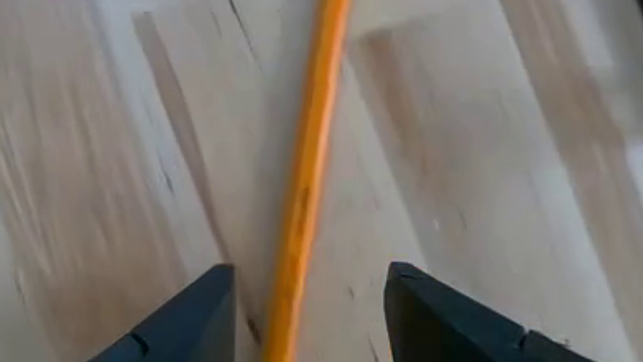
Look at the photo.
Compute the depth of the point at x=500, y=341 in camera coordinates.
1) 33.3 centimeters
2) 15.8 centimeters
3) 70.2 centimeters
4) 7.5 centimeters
4)
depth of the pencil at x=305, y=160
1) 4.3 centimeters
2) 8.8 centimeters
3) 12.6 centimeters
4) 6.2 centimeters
3)
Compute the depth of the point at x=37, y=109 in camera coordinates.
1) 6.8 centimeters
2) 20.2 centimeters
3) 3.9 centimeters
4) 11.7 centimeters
4)
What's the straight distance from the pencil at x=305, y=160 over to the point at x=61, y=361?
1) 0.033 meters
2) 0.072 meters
2)
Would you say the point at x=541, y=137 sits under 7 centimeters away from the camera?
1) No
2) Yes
1)
